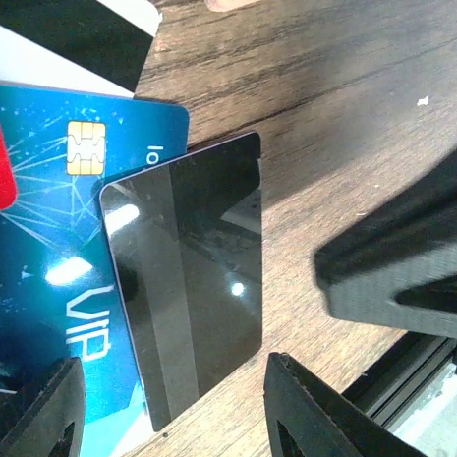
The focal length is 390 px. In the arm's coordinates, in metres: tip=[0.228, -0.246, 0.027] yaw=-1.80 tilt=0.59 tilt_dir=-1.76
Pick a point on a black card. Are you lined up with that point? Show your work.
Black card: at (189, 295)
Where the gripper would land: (141, 343)
Offset right in the picture ≈ 0.017 m
Offset up in the picture ≈ 0.009 m
Picture right, in the arm's axes = (cos(yaw), sin(yaw)) = (cos(-1.80), sin(-1.80)) = (-0.227, -0.974)
Picture up, in the arm's axes = (-sin(yaw), cos(yaw)) = (0.974, -0.227)
Move = offset right × picture right + offset up × picture up = 0.017 × (-0.227, -0.974) + 0.009 × (0.974, -0.227) = (0.005, -0.019) m
Goal = tip + move = (0.228, -0.246) + (0.005, -0.019) = (0.233, -0.265) m
Length of the move = √(0.005² + (-0.019)²) = 0.01965 m
Lined up (within 0.02 m)? 0.01965 < 0.02, so yes
